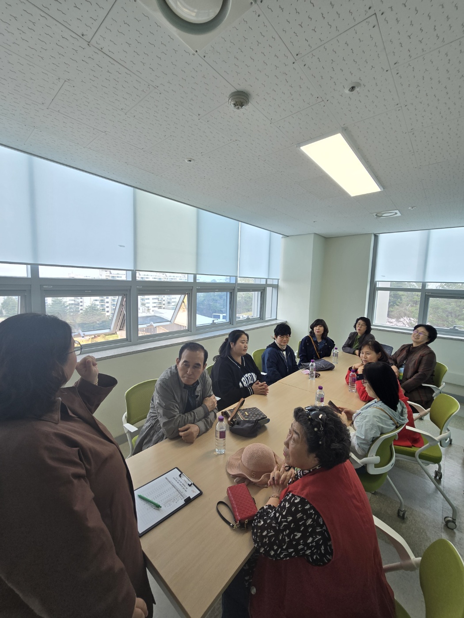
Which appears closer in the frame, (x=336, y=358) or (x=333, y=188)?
(x=333, y=188)

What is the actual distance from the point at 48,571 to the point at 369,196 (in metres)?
3.91

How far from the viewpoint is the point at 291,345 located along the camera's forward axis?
19.8 feet

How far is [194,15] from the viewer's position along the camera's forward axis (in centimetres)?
104

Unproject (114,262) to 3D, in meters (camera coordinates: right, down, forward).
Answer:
(-1.41, -0.56, 2.97)

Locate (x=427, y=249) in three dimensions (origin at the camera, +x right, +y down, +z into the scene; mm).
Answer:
(3749, -1151, 4742)

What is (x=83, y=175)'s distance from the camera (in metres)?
2.68

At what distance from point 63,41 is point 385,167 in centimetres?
262

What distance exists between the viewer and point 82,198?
2.68 meters

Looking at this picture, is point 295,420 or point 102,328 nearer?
point 295,420

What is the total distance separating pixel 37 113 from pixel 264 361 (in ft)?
10.4

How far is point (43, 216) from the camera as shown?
2432mm

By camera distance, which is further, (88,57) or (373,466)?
(373,466)

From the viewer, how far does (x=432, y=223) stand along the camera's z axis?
4211 mm

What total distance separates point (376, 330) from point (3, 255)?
19.6 ft

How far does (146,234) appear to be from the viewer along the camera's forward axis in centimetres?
327

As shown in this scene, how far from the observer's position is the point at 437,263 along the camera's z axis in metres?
4.64

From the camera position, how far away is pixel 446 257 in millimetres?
4547

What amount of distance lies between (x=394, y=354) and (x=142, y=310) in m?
3.79

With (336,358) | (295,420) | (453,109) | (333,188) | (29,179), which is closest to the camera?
(295,420)

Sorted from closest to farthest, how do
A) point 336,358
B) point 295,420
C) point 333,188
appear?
point 295,420
point 333,188
point 336,358

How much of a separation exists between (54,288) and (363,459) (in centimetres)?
318

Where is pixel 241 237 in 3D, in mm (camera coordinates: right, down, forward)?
(184, -1394, 4789)
